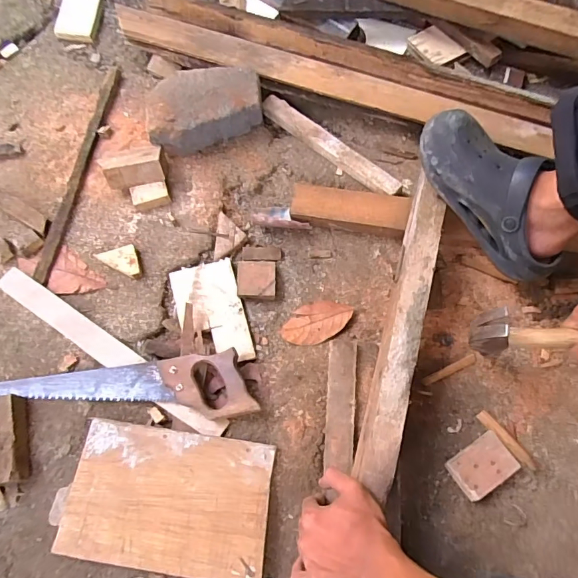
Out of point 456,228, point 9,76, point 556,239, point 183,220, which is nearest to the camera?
point 556,239

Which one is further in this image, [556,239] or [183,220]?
[183,220]

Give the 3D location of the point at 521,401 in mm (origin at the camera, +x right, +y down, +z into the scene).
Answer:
(335, 162, 609)

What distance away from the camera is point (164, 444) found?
0.602 meters

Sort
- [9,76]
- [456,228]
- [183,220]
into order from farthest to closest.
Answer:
[9,76], [183,220], [456,228]

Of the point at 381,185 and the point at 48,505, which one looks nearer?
the point at 48,505

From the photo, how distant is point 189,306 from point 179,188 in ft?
0.775

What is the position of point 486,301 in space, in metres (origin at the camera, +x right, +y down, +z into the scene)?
(0.309, 0.020, 0.665)

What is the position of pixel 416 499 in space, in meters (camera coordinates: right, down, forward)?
(0.175, 0.288, 0.583)

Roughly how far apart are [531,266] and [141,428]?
584mm

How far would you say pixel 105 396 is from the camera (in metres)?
0.643

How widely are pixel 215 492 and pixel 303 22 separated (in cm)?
84.2

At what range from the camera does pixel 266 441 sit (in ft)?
2.011

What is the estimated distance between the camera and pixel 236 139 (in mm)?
811

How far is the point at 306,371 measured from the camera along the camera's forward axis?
651 mm

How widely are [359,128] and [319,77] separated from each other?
0.116 metres

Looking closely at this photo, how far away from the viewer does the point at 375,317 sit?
2.213ft

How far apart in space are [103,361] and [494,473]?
1.884ft

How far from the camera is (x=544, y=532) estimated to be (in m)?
0.545

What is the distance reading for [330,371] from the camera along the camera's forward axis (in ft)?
1.945

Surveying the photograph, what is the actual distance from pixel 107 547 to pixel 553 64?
3.512 feet

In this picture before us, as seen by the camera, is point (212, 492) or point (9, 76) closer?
point (212, 492)

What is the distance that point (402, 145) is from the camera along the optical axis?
782mm
